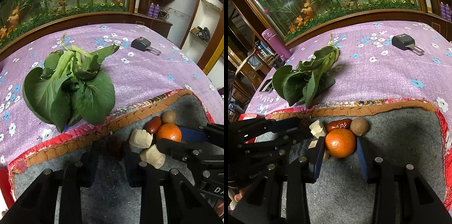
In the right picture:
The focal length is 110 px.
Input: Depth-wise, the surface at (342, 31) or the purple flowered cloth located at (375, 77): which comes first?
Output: purple flowered cloth located at (375, 77)
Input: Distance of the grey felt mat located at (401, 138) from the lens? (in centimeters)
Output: 10.4
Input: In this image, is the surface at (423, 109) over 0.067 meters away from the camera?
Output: Yes.
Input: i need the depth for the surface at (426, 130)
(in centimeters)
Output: 9.0
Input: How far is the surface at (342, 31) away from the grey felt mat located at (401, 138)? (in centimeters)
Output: 47.1
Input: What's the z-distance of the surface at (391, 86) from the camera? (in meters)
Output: 0.151
